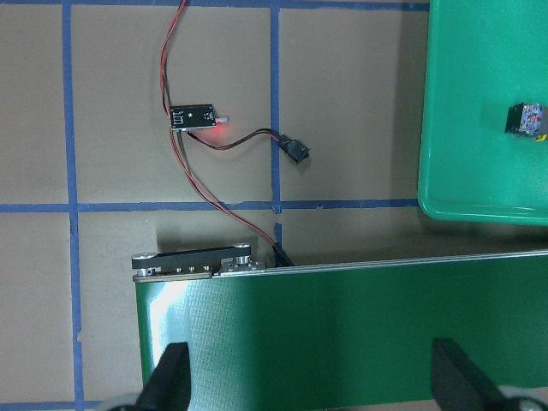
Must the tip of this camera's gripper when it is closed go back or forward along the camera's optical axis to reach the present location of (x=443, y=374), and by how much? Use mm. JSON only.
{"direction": "back", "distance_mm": 27}

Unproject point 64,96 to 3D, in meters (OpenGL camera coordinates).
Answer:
(-0.250, 0.127, -0.464)

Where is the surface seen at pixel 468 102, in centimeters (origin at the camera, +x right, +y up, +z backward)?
(23.6, 12.7, -48.8)

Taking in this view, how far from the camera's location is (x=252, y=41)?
47.3cm

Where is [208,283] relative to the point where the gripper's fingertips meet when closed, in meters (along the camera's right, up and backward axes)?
(-0.082, -0.022, -0.243)

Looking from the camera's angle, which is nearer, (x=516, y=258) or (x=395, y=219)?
(x=516, y=258)

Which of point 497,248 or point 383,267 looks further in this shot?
point 497,248

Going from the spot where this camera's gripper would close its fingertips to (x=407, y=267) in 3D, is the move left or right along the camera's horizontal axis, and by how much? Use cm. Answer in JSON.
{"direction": "right", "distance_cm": 12.4}

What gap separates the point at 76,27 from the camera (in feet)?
1.511

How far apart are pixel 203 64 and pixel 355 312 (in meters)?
0.333

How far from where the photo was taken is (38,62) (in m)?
0.460

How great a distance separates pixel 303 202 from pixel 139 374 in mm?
291

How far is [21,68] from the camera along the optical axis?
459 mm

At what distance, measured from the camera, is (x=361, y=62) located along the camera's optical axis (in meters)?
0.482

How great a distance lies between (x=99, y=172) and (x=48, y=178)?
0.060 metres

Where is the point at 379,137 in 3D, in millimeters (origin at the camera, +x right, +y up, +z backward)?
(126, 83, -488)

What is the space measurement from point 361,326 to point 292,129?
0.785 ft

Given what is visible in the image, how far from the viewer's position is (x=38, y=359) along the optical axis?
475 millimetres

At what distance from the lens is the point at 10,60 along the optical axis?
0.458 metres

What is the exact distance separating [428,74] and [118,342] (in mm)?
490

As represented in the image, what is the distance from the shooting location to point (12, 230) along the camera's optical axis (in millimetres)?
467

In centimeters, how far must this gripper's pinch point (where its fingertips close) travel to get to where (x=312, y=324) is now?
26.1

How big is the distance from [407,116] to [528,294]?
0.243 metres

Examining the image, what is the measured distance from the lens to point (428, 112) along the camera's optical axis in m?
0.465

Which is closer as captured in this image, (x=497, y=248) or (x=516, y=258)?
(x=516, y=258)
